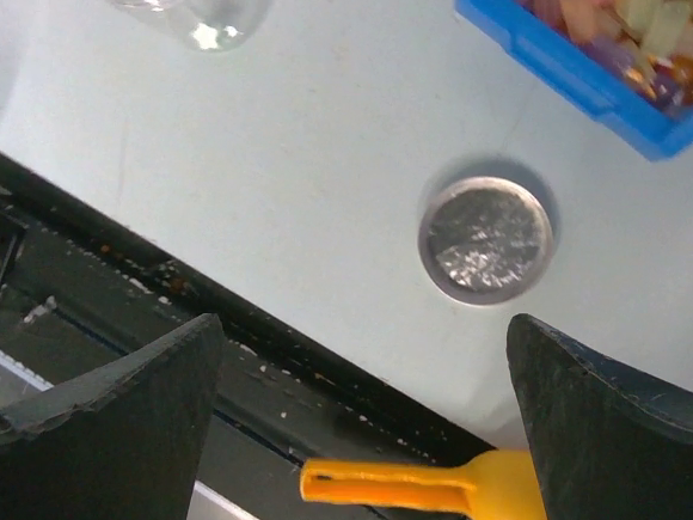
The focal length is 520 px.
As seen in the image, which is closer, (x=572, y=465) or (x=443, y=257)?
(x=572, y=465)

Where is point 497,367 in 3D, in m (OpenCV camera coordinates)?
(0.106, 0.075, 0.355)

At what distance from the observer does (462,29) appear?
340mm

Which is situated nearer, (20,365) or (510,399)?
(510,399)

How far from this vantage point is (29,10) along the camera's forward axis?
0.413 meters

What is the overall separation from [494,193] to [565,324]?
0.101 m

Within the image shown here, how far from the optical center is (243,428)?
400 mm

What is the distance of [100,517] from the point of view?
8.6 centimetres

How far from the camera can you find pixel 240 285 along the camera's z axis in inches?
15.49

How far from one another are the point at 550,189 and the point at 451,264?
8.2 cm

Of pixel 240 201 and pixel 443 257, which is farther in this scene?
pixel 240 201

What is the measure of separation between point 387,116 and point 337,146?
0.134 ft

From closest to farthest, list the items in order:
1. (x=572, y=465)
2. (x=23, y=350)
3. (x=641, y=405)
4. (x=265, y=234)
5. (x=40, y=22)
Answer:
(x=641, y=405) < (x=572, y=465) < (x=265, y=234) < (x=40, y=22) < (x=23, y=350)

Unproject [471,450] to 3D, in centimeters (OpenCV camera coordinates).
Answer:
(9.2, 13.9, 37.1)

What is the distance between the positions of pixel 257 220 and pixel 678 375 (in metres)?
0.309

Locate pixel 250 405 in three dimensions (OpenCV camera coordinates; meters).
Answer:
(-0.074, 0.113, 0.398)

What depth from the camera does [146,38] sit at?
392 millimetres

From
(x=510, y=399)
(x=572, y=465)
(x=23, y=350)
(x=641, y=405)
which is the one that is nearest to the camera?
(x=641, y=405)

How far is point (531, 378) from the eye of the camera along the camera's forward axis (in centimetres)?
12.6

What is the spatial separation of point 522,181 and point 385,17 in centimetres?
14.5

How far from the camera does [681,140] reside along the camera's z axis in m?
0.258

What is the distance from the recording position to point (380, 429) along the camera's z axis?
1.237 ft

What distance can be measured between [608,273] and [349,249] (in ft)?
0.578
